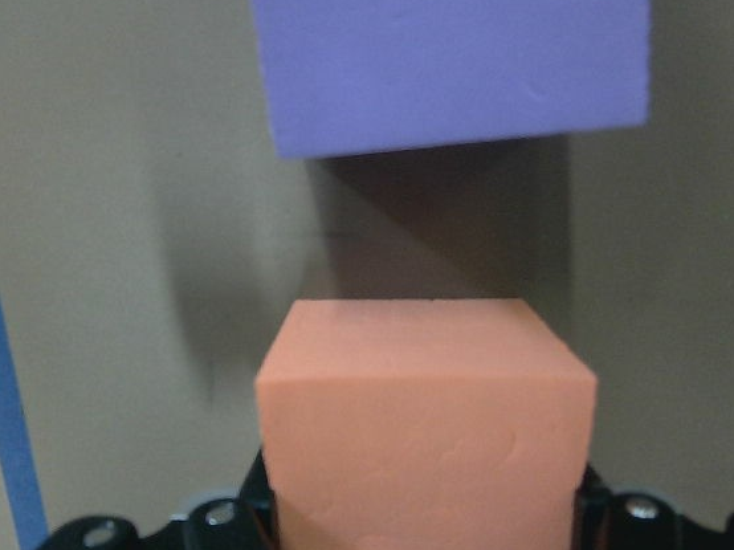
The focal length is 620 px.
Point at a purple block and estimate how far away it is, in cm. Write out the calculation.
Location: (375, 65)
Edges: (264, 70), (647, 70)
Apparent size = 647 − 264 = 383 px
True size ≈ 5.9 cm
Depth = focal length × true size ÷ apparent size = 620 × 5.9 ÷ 383 = 9.6 cm
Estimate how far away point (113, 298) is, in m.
0.167
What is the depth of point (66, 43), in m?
0.150
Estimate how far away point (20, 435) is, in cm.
17.7
